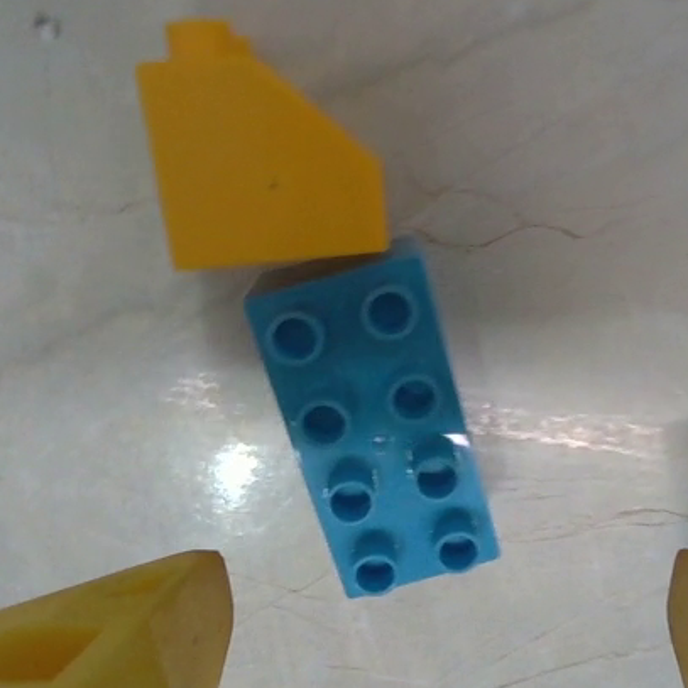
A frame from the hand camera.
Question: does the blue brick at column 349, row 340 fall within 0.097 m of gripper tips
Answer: yes

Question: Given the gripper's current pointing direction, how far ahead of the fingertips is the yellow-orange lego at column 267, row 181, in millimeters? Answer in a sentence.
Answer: Projected onto the approach axis, the distance from the fingertips to the yellow-orange lego at column 267, row 181 comes to 26 mm.

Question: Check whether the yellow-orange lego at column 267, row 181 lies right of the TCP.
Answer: no

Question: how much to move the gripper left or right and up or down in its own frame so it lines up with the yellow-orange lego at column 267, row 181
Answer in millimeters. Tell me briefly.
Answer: Go 25 mm left and 51 mm up.

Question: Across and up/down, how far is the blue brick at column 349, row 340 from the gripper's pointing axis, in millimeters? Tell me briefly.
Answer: You'd move 16 mm left and 23 mm up.

